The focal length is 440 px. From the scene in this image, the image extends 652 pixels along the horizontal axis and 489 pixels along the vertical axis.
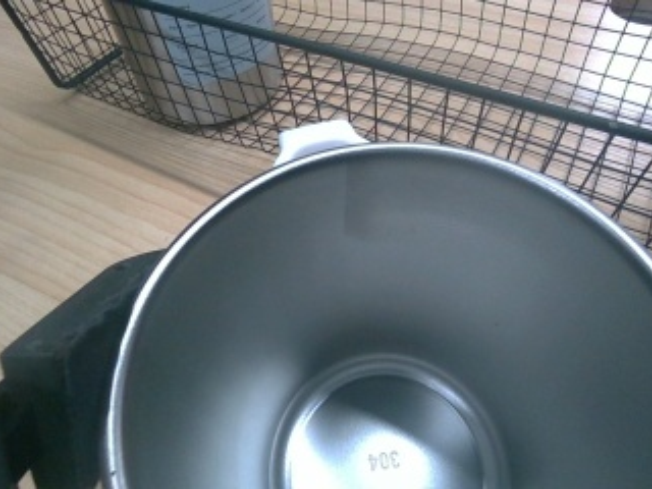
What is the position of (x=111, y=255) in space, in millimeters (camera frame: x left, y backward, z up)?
(103, -214, -5)

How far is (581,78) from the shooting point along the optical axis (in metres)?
0.264

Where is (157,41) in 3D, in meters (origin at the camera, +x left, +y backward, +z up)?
(0.082, -0.219, 0.100)

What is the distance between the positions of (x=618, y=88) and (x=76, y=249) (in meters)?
0.311

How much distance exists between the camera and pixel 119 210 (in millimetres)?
232

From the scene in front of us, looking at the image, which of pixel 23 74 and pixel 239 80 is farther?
pixel 23 74

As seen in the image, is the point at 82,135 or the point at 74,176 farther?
the point at 82,135

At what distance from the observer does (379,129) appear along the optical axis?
247 mm

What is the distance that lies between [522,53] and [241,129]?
0.620 ft

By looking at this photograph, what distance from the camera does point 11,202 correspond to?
0.244 metres

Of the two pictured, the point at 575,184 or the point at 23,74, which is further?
the point at 23,74

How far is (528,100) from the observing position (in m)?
0.129

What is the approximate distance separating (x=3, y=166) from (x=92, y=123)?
0.055m

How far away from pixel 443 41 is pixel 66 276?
0.270 meters

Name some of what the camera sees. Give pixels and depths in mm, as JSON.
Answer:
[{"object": "basket", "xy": [479, 92], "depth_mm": 137}]

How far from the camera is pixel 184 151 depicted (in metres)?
0.255

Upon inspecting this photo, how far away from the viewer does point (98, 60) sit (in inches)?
12.13

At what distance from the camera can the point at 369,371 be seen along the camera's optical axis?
0.100m
